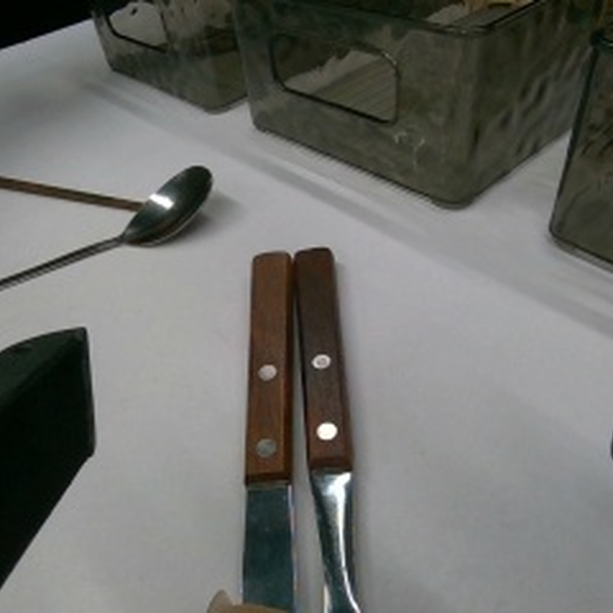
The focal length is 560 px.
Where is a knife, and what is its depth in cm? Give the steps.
Pixel: (328, 438)
Edges: (308, 432), (348, 429)
Size in pixels = √((348 − 308)² + (432 − 429)²) = 40 px
Actual size ≈ 1.2 cm
Depth = focal length × actual size ÷ size in pixels = 560 × 1.2 ÷ 40 = 16.8 cm
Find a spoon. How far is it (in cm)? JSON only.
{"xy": [174, 203], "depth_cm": 25.0}
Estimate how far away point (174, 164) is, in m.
0.310
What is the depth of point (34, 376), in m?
0.075
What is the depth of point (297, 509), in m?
0.155
